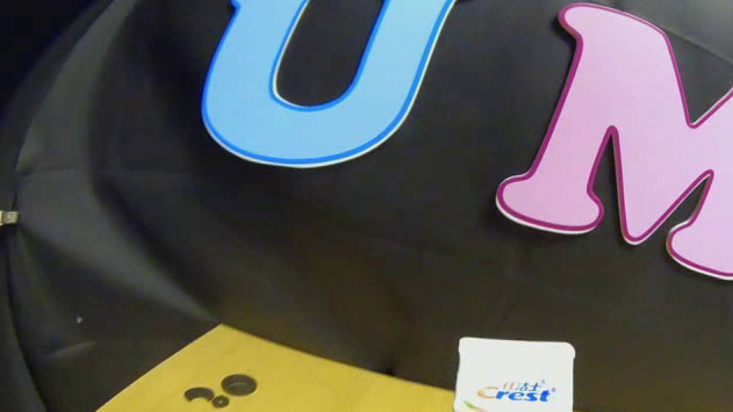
is the camera less than 90 centimeters away from the point at (422, 316)
(yes/no)
yes

Of the two, the point at (503, 34) and the point at (390, 252), which is closest to the camera? Answer in a sentence.
The point at (503, 34) is closer to the camera.

From this vantage point, how far off is the point at (467, 105)? Answer in cm. Tell me briefly.
Maybe 36.3 centimeters.

The point at (473, 391) vs the point at (601, 332): is the first one farther from the camera? (yes/no)
no

